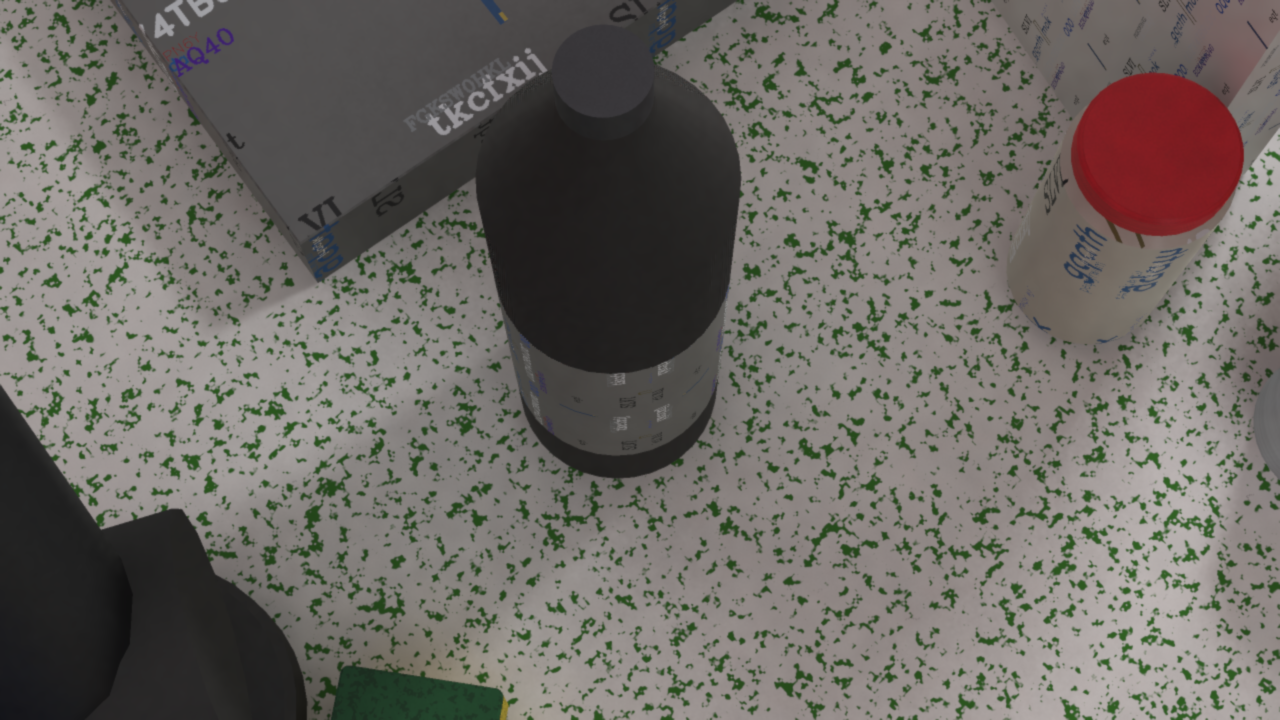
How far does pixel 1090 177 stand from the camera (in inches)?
28.73

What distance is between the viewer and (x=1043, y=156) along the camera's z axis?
887mm

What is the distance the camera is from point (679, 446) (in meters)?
0.825

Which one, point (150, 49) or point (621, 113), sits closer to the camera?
point (621, 113)

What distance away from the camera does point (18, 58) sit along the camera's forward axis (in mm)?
905

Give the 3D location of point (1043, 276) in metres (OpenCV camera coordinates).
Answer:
(0.171, -0.035, 0.813)

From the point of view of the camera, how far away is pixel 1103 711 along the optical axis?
31.88 inches

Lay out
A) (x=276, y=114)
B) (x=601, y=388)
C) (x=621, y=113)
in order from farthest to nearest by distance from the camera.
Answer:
(x=276, y=114) → (x=601, y=388) → (x=621, y=113)

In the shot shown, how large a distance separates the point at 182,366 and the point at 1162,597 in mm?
442

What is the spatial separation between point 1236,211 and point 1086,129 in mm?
178

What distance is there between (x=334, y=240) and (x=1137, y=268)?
13.47 inches

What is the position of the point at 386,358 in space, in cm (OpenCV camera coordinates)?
(-11.4, -0.1, 85.9)

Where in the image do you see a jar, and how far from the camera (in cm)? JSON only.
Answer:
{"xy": [1124, 206], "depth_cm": 72.5}

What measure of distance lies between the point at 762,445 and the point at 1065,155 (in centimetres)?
18.9

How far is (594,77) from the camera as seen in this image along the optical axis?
558mm

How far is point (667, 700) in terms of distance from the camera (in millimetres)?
812

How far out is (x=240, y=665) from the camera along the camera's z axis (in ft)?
2.392

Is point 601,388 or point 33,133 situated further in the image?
point 33,133
